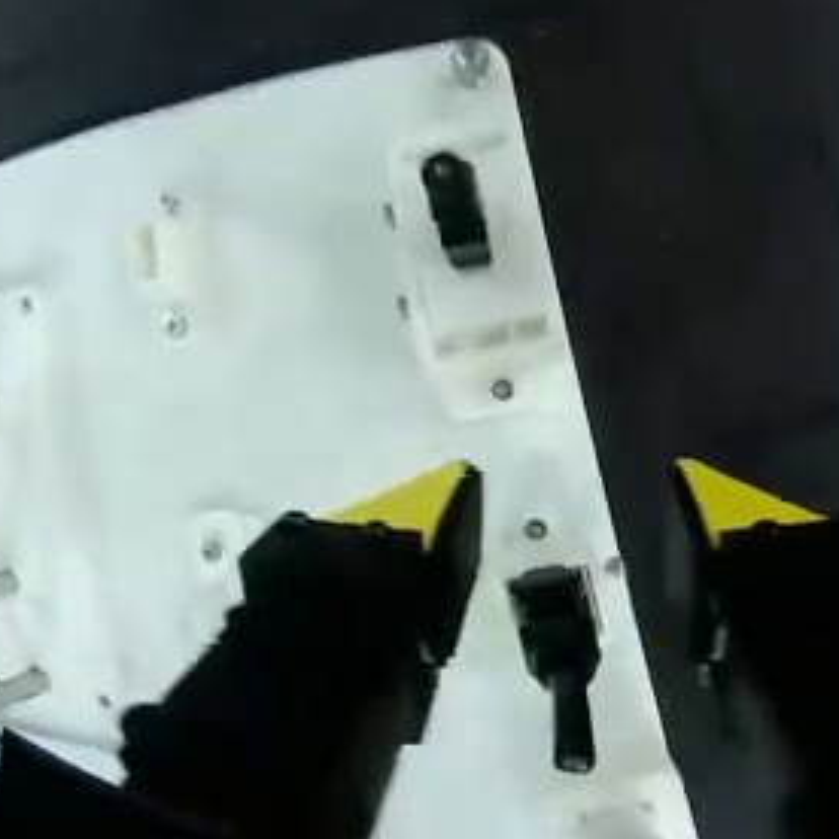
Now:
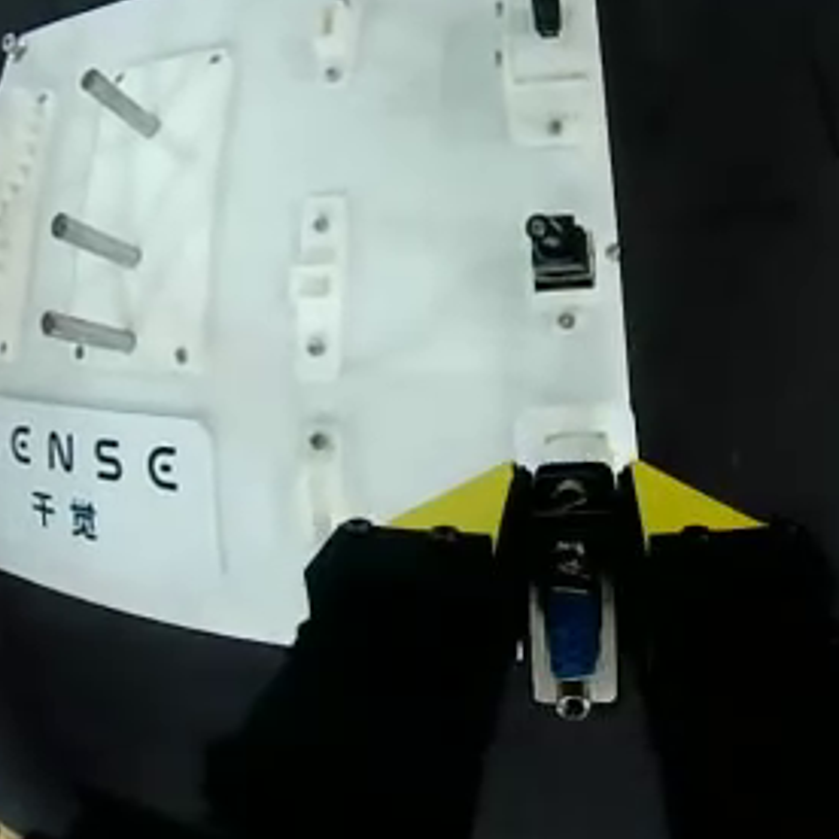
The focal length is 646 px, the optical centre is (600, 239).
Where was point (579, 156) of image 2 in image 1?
[540, 420]
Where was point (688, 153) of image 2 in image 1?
[689, 375]
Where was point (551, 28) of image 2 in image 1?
[475, 260]
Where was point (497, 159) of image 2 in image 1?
[427, 440]
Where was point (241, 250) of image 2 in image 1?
[130, 575]
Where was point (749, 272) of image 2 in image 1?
hidden
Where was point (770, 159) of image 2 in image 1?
[796, 359]
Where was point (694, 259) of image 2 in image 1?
hidden
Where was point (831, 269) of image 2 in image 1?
out of view
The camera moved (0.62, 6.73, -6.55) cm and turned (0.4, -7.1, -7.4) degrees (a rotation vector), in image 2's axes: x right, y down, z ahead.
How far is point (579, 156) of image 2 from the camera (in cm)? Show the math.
In image 1: (540, 420)
Lens distortion: small
With the camera's turn undone = (540, 420) rotated by (-0.4, 7.1, 7.4) degrees = (597, 420)
Disparity in y = 420 - 156 = 264 px
Pixels from centre = 420 - 239 = 181 px
Depth = (focal length * move down - pixels from centre * move ahead) / disparity = (646 * 6.73 - 181 * (-6.55)) / 264 = (4347.58 - (-1185.55)) / 264 = 5533.13 / 264 = 21.0 cm
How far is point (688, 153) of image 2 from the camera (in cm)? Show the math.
In image 1: (689, 375)
Lens distortion: small
With the camera's turn undone = (689, 375) rotated by (-0.4, 7.1, 7.4) degrees = (753, 399)
Disparity in y = 399 - 153 = 246 px
Pixels from centre = 399 - 239 = 160 px
Depth = (focal length * move down - pixels from centre * move ahead) / disparity = (646 * 6.73 - 160 * (-6.55)) / 246 = (4347.58 - (-1048)) / 246 = 5395.58 / 246 = 21.9 cm
